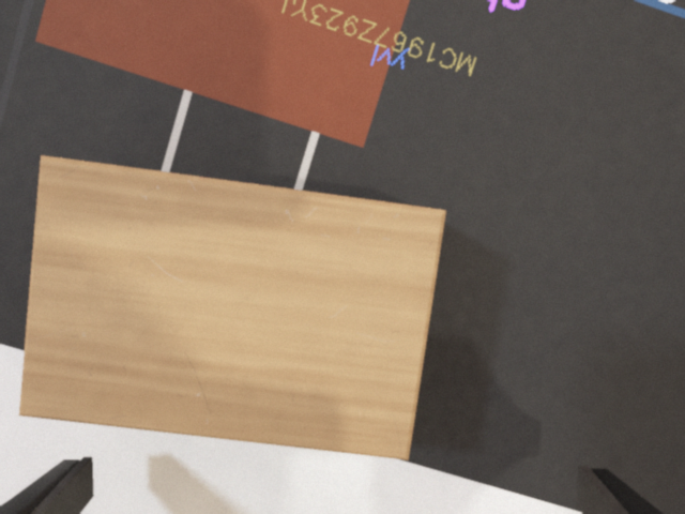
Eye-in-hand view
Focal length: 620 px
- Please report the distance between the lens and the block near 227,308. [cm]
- About 9.3 centimetres.
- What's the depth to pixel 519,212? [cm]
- About 12.6 centimetres.
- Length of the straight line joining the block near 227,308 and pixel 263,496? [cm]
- About 5.7 centimetres.
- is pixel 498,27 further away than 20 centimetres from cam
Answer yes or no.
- No.
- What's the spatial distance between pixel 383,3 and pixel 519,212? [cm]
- About 4.9 centimetres.
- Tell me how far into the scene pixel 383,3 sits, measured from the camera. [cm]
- About 12.0 centimetres.
